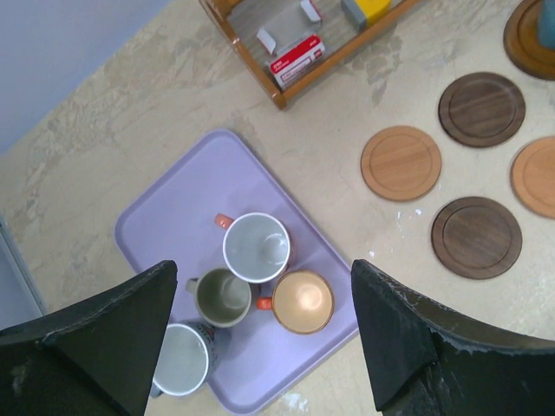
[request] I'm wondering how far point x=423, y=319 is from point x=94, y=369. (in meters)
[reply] About 0.08 meters apart.
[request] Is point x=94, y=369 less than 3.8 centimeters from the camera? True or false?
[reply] False
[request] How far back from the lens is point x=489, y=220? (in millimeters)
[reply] Maybe 362 millimeters.
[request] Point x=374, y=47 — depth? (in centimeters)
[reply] 42 centimeters.
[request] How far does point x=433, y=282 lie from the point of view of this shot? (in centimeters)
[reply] It's about 37 centimeters away.
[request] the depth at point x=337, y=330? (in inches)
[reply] The depth is 15 inches.
